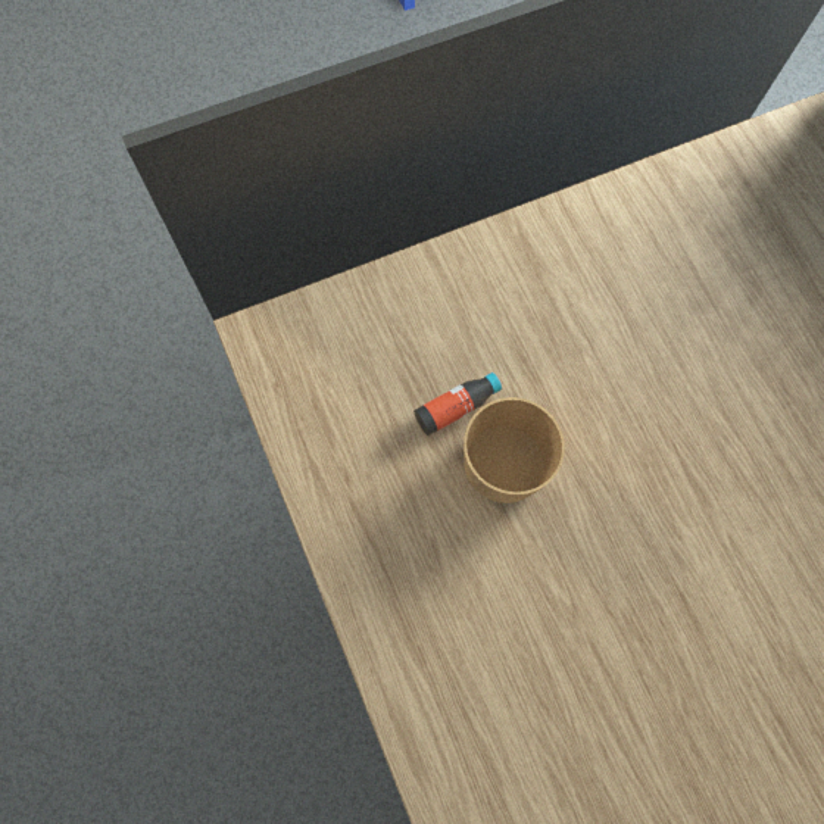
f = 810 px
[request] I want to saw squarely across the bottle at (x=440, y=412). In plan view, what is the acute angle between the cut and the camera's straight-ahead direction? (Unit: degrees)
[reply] 30
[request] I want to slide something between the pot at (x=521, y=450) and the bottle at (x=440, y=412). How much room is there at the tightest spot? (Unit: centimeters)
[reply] 2.4
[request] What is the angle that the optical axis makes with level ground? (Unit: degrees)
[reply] 72
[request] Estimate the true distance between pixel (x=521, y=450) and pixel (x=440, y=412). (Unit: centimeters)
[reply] 13.5
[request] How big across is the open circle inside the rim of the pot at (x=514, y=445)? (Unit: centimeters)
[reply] 12.9
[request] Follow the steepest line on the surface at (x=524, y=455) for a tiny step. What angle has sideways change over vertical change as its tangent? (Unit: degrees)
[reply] 90
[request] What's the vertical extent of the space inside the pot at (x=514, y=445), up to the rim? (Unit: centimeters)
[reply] 9.3
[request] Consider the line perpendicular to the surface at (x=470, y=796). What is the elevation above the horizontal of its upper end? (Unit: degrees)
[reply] 90
